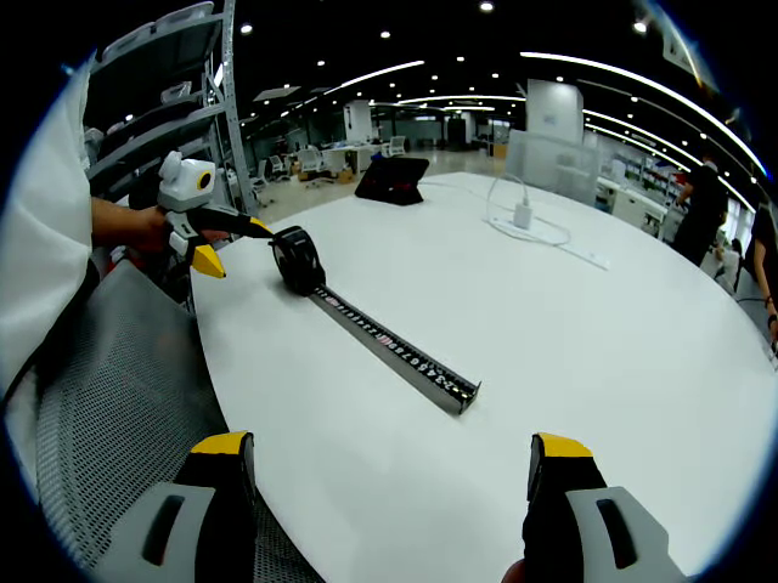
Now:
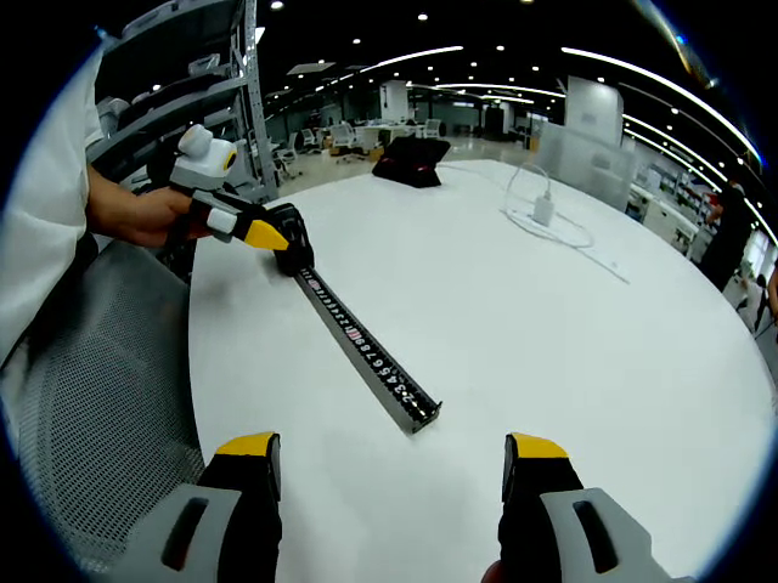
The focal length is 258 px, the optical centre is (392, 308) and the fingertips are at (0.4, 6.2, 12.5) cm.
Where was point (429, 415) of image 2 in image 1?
[471, 396]
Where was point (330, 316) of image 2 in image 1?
[356, 327]
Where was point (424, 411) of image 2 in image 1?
[465, 393]
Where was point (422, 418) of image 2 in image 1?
[466, 399]
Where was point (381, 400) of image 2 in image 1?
[422, 391]
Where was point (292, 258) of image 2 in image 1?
[304, 279]
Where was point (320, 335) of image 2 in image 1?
[349, 346]
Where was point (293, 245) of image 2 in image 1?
[307, 266]
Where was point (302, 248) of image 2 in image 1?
[312, 269]
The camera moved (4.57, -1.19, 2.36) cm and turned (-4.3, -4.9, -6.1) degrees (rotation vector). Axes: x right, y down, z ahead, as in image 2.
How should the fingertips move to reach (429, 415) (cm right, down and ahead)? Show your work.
Same point in image 1: (471, 396)
Lens distortion: small
Corrected for the turn = (471, 396) rotated by (4.3, 4.9, 6.1) degrees = (485, 386)
Parallax in x = 485 - 429 = 56 px
Pixels from centre = 485 - 392 = 93 px
Depth = (focal length · move right - pixels from centre · move ahead) / parallax = (258 · 4.57 - 93 · 2.36) / 56 = (1179.06 - 219.48) / 56 = 959.58 / 56 = 17.1 cm
Right of the camera ≈ 2.6 cm
Down from the camera ≈ 7.7 cm
From the fingertips = (right, down, depth) - fingertips = (2.6, 7.7, 17.1) - (0.4, 6.2, 12.5) = (2.2, 1.5, 4.6) cm
Would closing now pinch that exact spot? no
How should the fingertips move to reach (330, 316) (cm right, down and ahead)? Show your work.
Same point in image 1: (356, 327)
Lens distortion: small
Corrected for the turn = (356, 327) rotated by (4.3, 4.9, 6.1) degrees = (378, 305)
Parallax in x = 378 - 330 = 48 px
Pixels from centre = 378 - 392 = -14 px
Depth = (focal length · move right - pixels from centre · move ahead) / parallax = (258 · 4.57 - (-14) · 2.36) / 48 = (1179.06 - (-33.04)) / 48 = 1212.1 / 48 = 25.3 cm
Right of the camera ≈ -6.3 cm
Down from the camera ≈ 0.8 cm
From the fingertips = (right, down, depth) - fingertips = (-6.3, 0.8, 25.3) - (0.4, 6.2, 12.5) = (-6.7, -5.4, 12.8) cm
Would closing now pinch that exact spot? no
